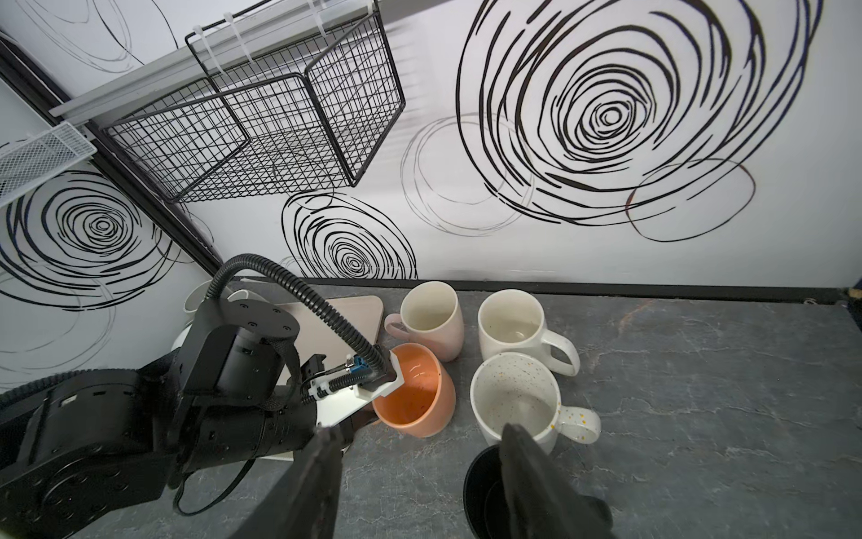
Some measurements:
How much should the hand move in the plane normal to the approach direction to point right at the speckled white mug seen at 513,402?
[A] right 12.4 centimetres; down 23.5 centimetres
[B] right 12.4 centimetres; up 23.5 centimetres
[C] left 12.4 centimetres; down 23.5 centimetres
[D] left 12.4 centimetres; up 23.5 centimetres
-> A
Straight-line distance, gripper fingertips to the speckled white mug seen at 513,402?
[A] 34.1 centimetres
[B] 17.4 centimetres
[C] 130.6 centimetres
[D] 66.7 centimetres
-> A
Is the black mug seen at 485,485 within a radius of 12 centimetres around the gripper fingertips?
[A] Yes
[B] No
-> B
